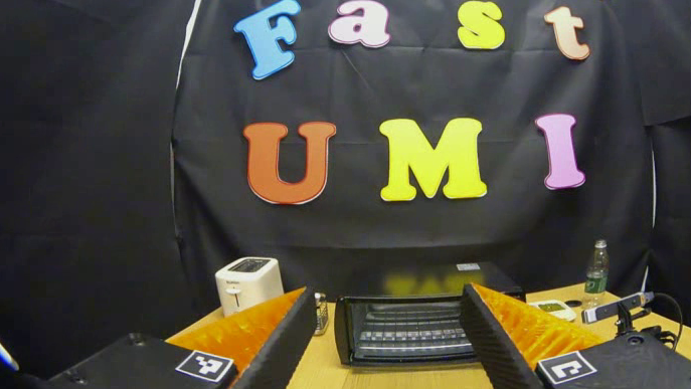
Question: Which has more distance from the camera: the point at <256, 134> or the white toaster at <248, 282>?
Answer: I'd go with the point at <256, 134>.

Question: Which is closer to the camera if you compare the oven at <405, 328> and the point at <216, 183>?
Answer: The oven at <405, 328> is the nearer one.

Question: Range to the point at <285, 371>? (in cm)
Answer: 10.7 cm or so.

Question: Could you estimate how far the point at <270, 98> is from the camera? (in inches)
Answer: Its depth is about 43.2 in.

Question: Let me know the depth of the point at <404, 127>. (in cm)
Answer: It's about 104.6 cm away.

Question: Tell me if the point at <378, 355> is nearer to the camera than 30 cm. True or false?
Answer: false

